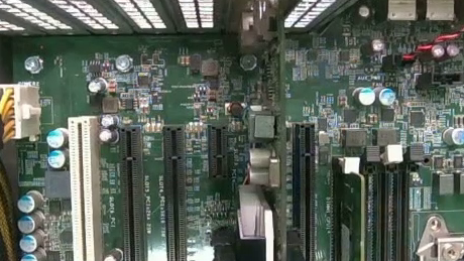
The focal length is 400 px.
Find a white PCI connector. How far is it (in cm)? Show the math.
Pixel: (82, 127)
Edges: (72, 209), (101, 208)
Size in pixels = √((101 − 72)² + (209 − 208)²) = 29 px
Physical size ≈ 1.3 cm
Depth = focal length × physical size ÷ size in pixels = 400 × 1.3 ÷ 29 = 17.9 cm
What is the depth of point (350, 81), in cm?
19.2
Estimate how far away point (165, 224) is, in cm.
19.0
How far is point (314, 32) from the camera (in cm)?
19.1
